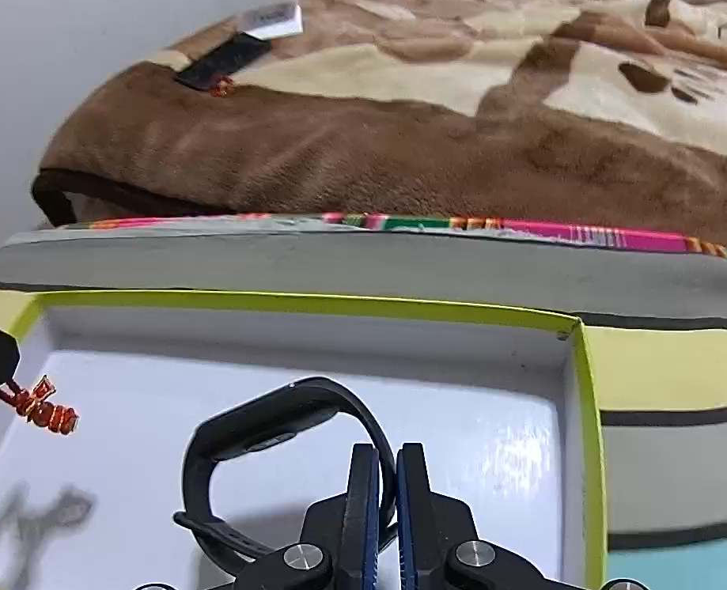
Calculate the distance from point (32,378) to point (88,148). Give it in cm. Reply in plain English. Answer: The actual distance between point (32,378) and point (88,148) is close to 52.0 cm.
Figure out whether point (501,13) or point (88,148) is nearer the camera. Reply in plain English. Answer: In this photo, of point (88,148) and point (501,13), the one closer to the camera is point (88,148).
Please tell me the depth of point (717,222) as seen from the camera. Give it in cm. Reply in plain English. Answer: Point (717,222) appears at a camera distance of 34.2 cm.
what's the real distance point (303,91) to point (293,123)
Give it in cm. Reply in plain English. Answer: The vector from point (303,91) to point (293,123) has a length of 12.2 cm.
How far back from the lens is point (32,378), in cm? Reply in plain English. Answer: The distance between the camera and point (32,378) comes out to 22.8 cm.
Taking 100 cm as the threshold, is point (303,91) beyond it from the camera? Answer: No.
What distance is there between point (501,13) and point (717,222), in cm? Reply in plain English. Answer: The real-world distance between point (501,13) and point (717,222) is approximately 61.7 cm.
